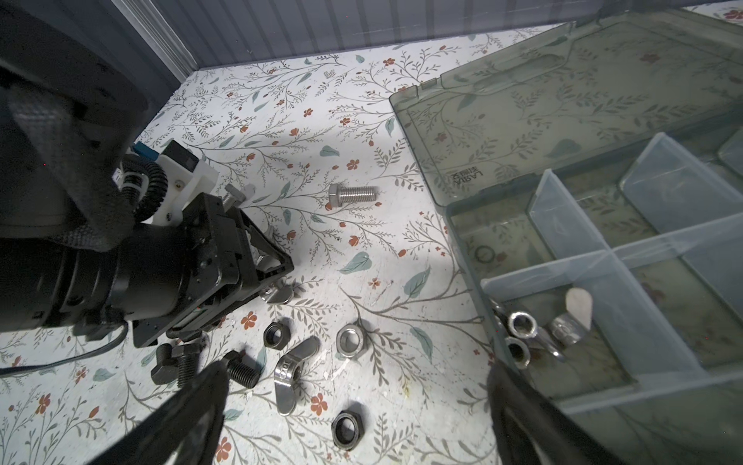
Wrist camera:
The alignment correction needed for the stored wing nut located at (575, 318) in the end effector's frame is 145 mm to the right and 40 mm down.
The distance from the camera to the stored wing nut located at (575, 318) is 171 mm.
